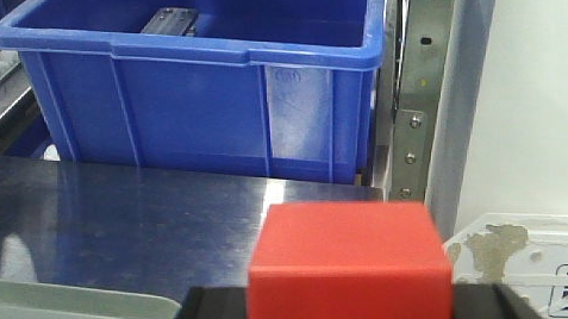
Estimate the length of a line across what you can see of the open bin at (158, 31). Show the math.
True size ≈ 34.4 cm
Opposite edges: (2, 19), (383, 49)
Size in pixels = √((383 − 2)² + (49 − 19)²) = 382 px
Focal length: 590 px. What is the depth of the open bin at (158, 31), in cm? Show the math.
Distance = focal length × true size ÷ size in pixels = 590 × 34.4 ÷ 382 = 53.1 cm
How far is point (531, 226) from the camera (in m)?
0.83
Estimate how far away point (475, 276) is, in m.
0.87
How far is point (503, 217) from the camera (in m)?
0.83
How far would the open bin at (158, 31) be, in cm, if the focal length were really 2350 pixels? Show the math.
Distance = focal length × true size ÷ size in pixels = 2350 × 34.4 ÷ 382 = 211.6 cm
